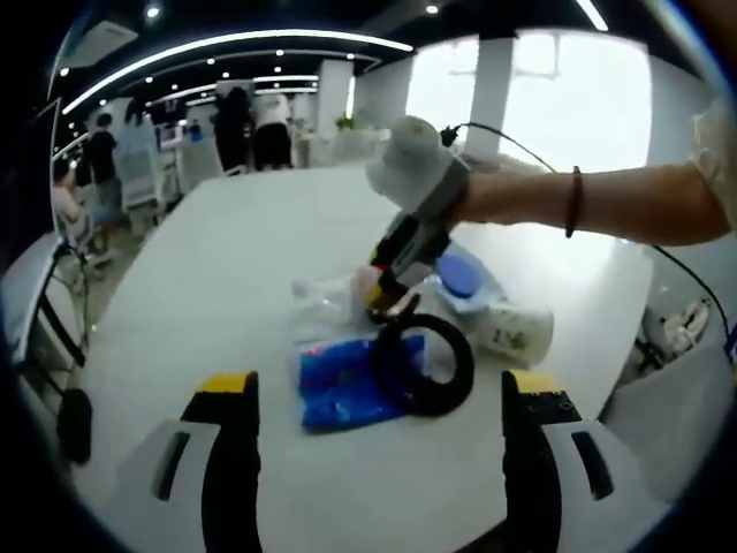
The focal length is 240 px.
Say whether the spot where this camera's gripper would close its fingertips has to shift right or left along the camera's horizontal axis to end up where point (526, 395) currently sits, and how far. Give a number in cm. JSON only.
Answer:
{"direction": "right", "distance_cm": 6.1}

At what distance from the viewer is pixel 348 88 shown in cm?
432.2

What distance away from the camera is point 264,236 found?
44.0cm

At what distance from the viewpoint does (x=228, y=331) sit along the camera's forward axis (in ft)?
0.806

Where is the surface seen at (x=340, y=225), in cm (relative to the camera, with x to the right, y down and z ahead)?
(-8.1, -9.7, 51.2)

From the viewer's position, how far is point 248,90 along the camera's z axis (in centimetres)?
208.5

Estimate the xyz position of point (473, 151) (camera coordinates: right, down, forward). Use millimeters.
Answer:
(1220, -1522, 2688)

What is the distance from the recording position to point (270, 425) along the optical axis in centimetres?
16.7

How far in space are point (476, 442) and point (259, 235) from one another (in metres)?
0.483

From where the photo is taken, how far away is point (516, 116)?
201.9cm

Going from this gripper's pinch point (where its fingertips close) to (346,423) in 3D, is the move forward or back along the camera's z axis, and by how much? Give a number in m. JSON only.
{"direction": "forward", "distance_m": 0.051}

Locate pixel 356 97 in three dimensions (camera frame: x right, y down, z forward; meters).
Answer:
(-0.553, -4.382, 5.042)

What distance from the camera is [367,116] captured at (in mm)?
5187

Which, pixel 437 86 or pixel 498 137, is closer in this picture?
pixel 498 137

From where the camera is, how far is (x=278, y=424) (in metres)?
0.170

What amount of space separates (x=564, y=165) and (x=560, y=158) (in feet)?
0.288

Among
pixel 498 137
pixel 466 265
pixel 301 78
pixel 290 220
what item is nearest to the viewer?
pixel 466 265

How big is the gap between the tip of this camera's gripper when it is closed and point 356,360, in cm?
9.7

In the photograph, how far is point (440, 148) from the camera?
16.8cm

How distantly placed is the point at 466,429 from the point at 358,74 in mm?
6741

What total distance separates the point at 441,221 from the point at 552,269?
1.442ft

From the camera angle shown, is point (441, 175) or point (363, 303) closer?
point (441, 175)

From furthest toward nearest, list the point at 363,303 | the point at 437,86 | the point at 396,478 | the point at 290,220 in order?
the point at 437,86, the point at 290,220, the point at 363,303, the point at 396,478

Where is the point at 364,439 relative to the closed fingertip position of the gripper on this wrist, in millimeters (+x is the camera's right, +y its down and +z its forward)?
(-9, 93, 48)

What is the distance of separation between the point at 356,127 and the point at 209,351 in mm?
3636

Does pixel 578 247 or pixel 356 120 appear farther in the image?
pixel 356 120

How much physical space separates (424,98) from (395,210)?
3.965 metres
